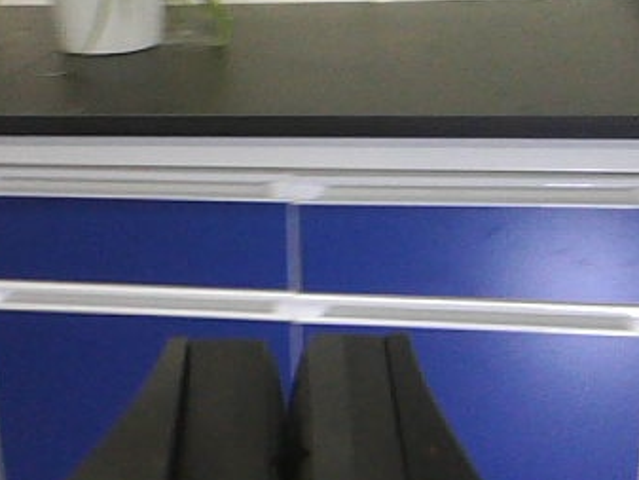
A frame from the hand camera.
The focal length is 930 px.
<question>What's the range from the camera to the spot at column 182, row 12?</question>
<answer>148.6 cm</answer>
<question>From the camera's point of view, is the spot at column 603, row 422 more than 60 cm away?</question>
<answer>yes</answer>
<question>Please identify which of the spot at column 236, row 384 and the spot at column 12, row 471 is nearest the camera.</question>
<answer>the spot at column 236, row 384</answer>
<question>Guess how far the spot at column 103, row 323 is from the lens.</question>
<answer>110.0 cm</answer>
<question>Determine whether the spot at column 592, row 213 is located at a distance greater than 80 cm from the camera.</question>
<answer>yes</answer>
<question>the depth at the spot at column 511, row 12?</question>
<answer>143.1 cm</answer>
